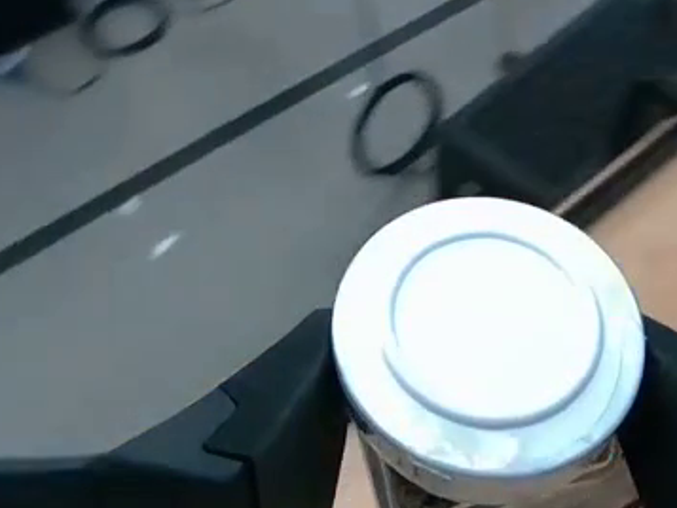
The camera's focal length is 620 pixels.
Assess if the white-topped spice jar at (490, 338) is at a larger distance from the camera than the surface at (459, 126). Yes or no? no
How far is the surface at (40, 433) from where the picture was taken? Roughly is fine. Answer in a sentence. The surface at (40, 433) sits 1365 millimetres from the camera.
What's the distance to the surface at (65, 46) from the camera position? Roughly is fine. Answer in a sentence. The camera sees the surface at (65, 46) at a depth of 2058 millimetres.
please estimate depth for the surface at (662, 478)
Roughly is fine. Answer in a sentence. The distance between the lens and the surface at (662, 478) is 79 millimetres.
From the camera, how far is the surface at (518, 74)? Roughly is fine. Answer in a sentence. The distance from the camera to the surface at (518, 74) is 1001 millimetres.
